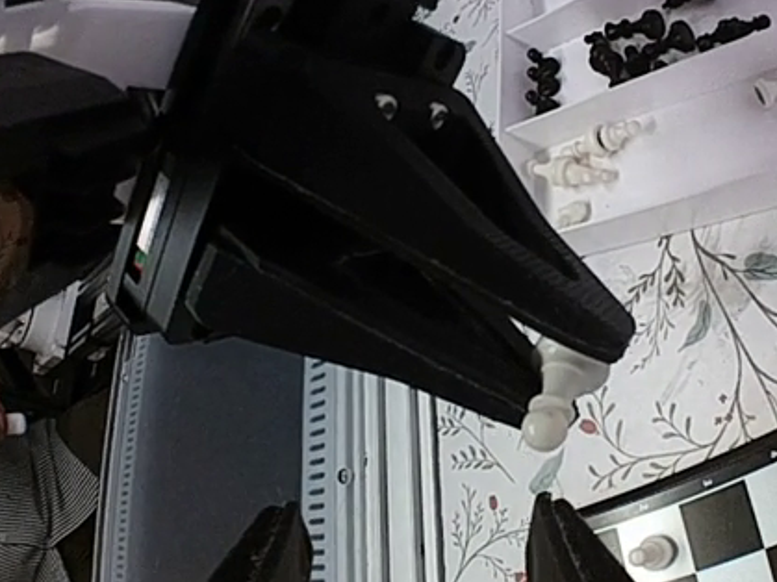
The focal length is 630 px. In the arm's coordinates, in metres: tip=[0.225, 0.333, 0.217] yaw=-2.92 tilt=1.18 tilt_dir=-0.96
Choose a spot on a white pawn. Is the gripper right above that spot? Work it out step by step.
White pawn: at (573, 377)
Going straight down, the gripper lands at: (739, 523)
Gap right in the picture: about 0.020 m, ignoring height (the point only appears left of the landing spot because of the viewpoint)
Gap up in the picture: about 0.027 m
Picture right, in the arm's axes = (cos(yaw), sin(yaw)) = (cos(-2.92), sin(-2.92)) = (-0.976, -0.220)
Picture up, in the arm's axes = (-sin(yaw), cos(yaw)) = (0.220, -0.976)
Move = gap right * picture right + gap up * picture up = 0.020 * (-0.976, -0.220) + 0.027 * (0.220, -0.976) = (-0.014, -0.031) m
Goal = tip + move = (0.225, 0.333) + (-0.014, -0.031) = (0.211, 0.302) m
Distance to move = sqrt((-0.014)^2 + (-0.031)^2) = 0.034 m
Lined up (within 0.02 m)? 0.034 >= 0.02, so no
